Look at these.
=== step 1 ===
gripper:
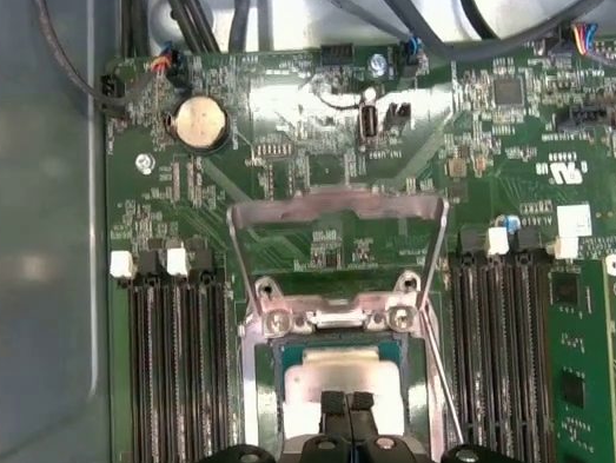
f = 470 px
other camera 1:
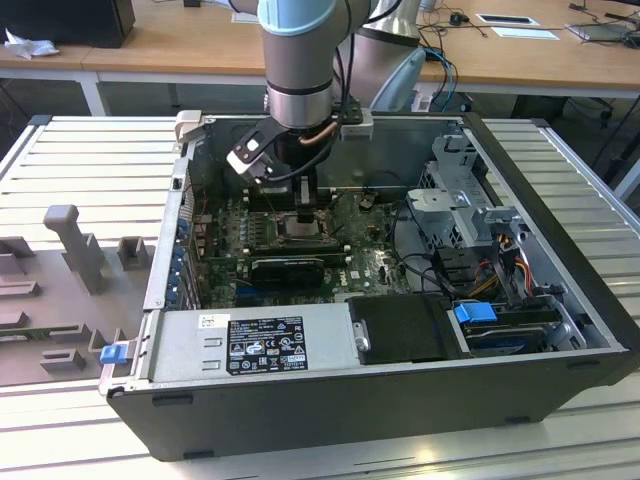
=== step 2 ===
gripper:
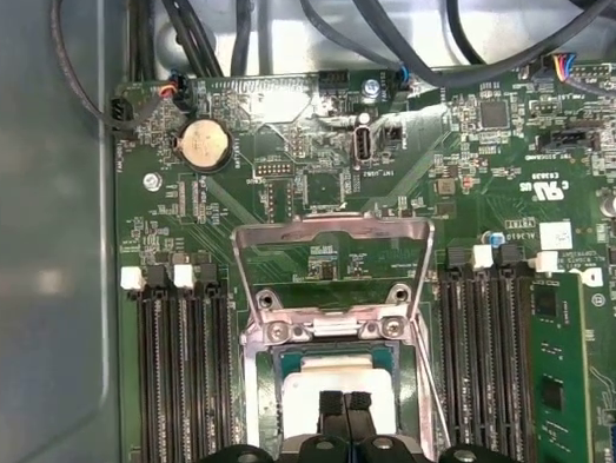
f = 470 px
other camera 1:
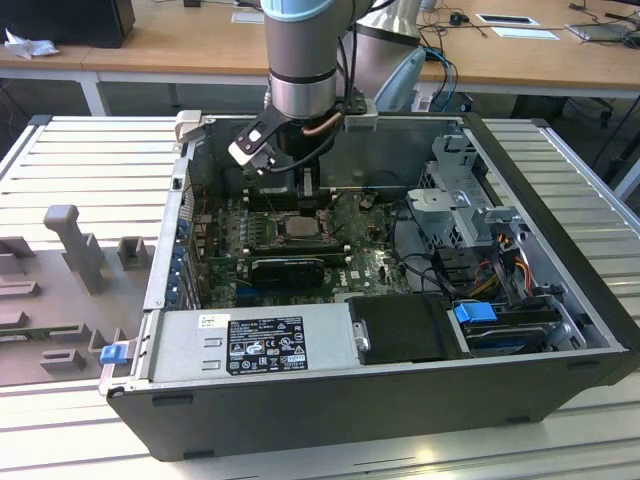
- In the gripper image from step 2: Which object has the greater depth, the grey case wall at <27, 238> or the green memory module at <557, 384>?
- The green memory module.
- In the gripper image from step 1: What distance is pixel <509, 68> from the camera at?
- 18.5 centimeters.
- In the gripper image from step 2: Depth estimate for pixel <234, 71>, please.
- 21.4 centimeters.
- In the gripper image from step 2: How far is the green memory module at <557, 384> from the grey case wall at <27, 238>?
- 18.7 centimeters.
